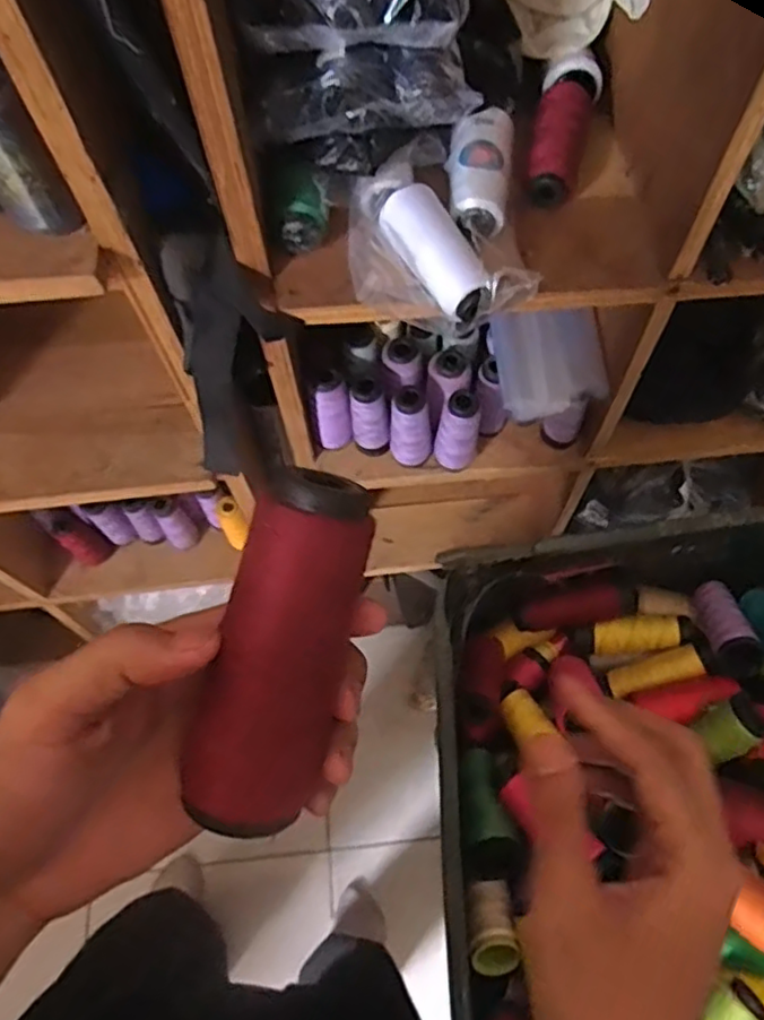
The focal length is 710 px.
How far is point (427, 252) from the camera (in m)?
0.516
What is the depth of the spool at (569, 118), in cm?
61.2
